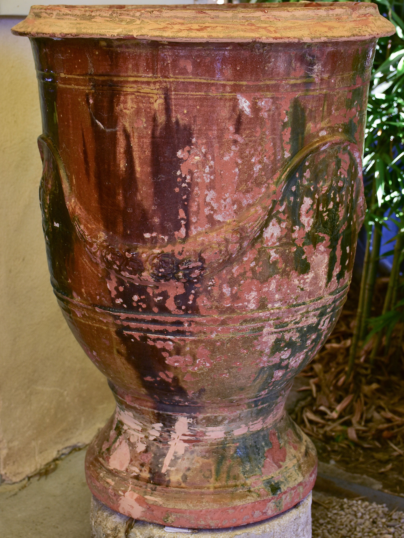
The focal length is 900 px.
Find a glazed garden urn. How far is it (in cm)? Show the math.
Pixel: (201, 235)
Edges: (198, 525), (205, 9)
Span in pixels = √((205 − 198)² + (525 − 9)²) = 516 px
True span ≈ 82.0 cm
Distance from the camera = focal length × true span / span in pixels = 900 × 82.0 / 516 = 143.0 cm
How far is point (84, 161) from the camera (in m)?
1.43
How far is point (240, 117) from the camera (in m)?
1.35
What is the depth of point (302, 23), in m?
1.34
